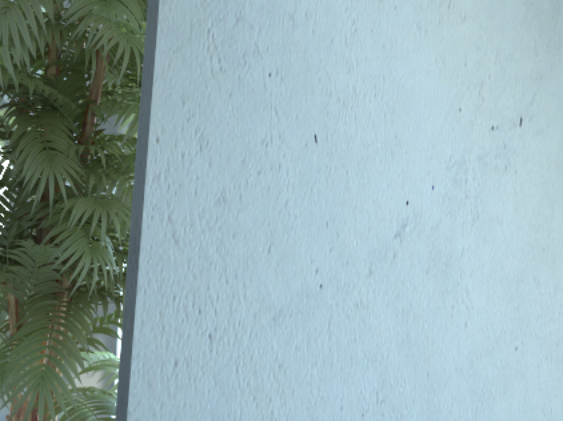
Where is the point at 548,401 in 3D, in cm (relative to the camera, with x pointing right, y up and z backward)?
(48, -34, -213)

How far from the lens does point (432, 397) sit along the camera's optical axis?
6.43 ft

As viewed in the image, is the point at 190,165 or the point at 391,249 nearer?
the point at 190,165

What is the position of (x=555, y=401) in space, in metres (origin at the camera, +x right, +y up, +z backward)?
(0.49, -0.34, -2.14)

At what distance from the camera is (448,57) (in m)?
1.96

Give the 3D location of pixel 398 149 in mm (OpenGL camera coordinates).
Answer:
(189, 98, -1900)

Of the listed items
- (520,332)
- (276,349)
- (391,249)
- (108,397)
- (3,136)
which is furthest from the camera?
(520,332)

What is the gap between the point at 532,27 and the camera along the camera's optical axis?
2.08 meters

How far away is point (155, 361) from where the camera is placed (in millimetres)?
1648

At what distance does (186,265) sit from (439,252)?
49 centimetres

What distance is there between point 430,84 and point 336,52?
0.20 m

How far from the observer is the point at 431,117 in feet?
6.37

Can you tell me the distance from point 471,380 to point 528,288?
204 millimetres

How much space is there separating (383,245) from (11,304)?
2.03 feet

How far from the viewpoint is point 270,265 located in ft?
5.77

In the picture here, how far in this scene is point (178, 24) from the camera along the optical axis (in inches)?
65.0

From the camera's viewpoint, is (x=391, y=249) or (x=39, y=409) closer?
(x=39, y=409)

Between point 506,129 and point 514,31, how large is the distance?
0.18m

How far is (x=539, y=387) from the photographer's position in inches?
83.2

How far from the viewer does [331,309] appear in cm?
183

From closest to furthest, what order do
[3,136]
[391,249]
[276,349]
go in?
[3,136]
[276,349]
[391,249]

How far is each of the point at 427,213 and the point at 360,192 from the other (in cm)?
15

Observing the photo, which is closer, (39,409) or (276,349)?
(39,409)
